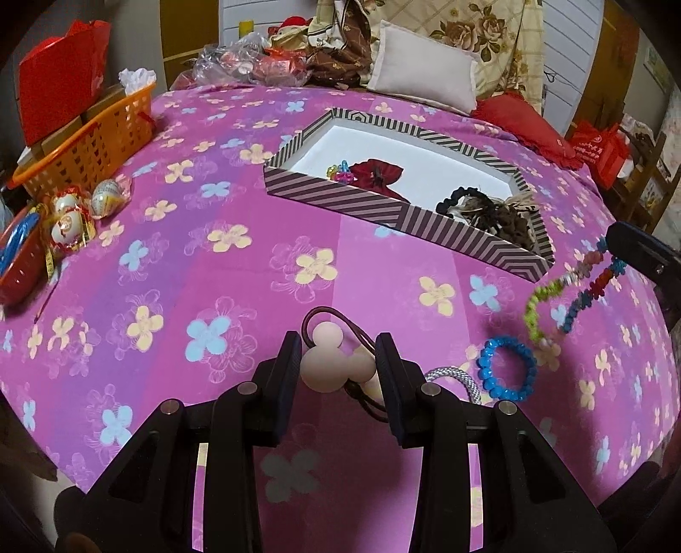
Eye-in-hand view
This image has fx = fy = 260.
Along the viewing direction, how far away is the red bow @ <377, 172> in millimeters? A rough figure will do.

274mm

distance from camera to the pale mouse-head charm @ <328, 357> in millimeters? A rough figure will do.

116mm

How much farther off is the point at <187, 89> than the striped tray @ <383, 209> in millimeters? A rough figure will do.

342mm

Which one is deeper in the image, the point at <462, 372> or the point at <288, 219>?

the point at <288, 219>

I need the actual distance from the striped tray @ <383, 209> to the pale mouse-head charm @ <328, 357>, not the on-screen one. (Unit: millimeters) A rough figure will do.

167mm

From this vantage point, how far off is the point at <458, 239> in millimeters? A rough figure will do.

236mm

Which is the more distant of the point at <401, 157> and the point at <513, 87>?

the point at <513, 87>

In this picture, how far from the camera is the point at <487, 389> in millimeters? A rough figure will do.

167mm

